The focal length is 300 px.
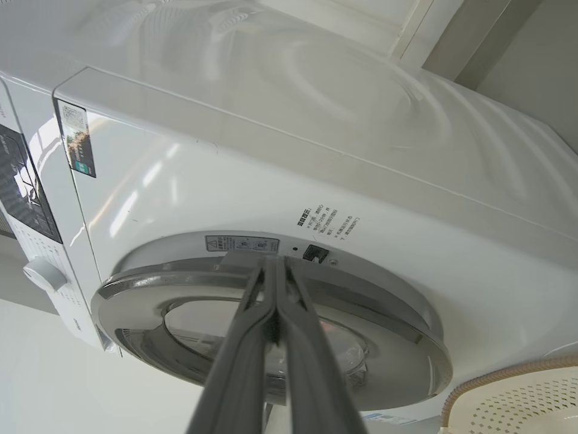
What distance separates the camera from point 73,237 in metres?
0.31

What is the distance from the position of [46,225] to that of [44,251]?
0.224 ft

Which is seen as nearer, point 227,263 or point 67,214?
point 227,263

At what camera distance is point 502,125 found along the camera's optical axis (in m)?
0.42

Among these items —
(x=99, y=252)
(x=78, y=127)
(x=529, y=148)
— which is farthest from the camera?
(x=529, y=148)

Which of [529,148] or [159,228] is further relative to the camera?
[529,148]

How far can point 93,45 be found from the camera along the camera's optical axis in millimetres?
264

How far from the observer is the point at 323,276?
22.8 cm

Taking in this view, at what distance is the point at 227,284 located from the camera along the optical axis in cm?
23.1

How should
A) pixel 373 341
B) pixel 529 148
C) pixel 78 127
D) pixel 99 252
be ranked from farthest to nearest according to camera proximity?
pixel 529 148, pixel 99 252, pixel 373 341, pixel 78 127

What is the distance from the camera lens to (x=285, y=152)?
227 millimetres

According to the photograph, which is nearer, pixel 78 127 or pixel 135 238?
pixel 78 127

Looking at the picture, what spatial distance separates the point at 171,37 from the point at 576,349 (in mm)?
542

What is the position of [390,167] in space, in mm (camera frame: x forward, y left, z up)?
(254, -82, 40)

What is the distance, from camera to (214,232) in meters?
0.27

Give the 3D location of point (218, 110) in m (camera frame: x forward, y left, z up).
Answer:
(0.238, 0.057, 0.084)

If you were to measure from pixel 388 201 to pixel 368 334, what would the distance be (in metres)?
0.12

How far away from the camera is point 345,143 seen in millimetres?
257

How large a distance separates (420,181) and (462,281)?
0.320ft

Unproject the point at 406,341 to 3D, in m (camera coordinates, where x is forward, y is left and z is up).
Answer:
(0.240, -0.096, -0.102)

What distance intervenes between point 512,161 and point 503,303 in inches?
6.30

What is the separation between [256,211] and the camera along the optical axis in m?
0.25

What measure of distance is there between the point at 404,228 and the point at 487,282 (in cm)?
9.5
